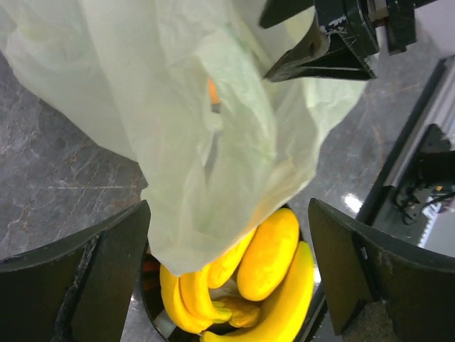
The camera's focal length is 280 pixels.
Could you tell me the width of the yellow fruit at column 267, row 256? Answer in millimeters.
52

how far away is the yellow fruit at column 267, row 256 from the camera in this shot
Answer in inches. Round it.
13

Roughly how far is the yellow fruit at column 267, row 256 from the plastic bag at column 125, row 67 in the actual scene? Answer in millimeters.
245

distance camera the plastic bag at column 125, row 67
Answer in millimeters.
203

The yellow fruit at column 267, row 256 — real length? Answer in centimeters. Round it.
12

